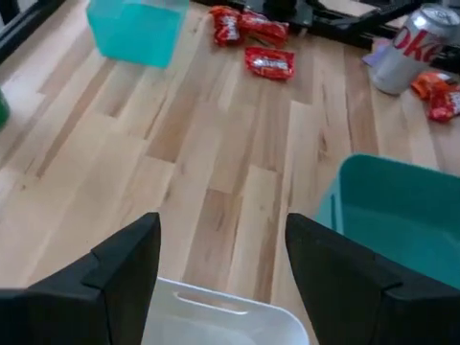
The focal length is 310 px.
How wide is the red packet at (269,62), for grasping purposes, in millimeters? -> Approximately 76mm.
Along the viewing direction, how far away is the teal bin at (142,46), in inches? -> The teal bin at (142,46) sits about 17.5in away.
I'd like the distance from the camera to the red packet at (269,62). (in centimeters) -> It's 49.8cm away.
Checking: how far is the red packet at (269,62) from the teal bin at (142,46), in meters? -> That's roughly 0.202m.
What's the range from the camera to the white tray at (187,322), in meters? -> Roughly 0.279m from the viewpoint.
